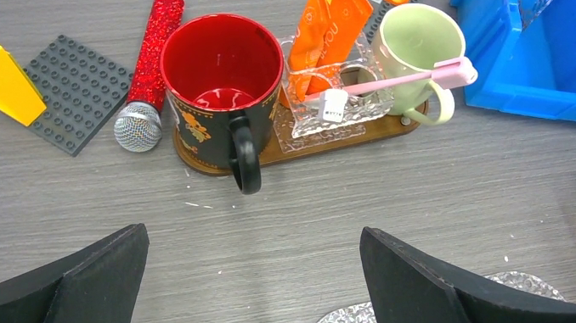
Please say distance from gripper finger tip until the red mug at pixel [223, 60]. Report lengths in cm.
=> 27.0
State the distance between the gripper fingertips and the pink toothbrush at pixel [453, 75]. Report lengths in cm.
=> 22.5
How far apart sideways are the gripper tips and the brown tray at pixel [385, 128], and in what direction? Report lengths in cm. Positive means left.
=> -15.0
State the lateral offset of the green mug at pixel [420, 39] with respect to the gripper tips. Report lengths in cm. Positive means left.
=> -18.3
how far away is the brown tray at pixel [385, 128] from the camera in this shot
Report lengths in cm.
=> 42.5
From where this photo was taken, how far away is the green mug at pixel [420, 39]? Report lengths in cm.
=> 40.4
